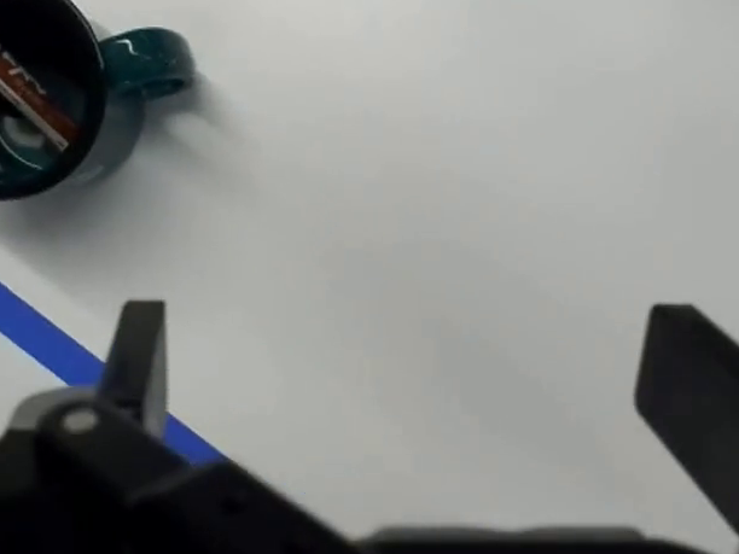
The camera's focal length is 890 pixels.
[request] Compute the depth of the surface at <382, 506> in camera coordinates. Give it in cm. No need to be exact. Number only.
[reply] 50
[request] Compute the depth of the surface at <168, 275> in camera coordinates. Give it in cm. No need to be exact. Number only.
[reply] 49
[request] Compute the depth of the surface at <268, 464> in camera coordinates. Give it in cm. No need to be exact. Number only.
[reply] 50
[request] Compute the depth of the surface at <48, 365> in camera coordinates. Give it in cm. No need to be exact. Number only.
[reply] 49
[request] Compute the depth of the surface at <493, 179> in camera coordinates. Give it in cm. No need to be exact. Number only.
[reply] 48
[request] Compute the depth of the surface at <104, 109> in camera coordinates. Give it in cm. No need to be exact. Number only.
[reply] 38
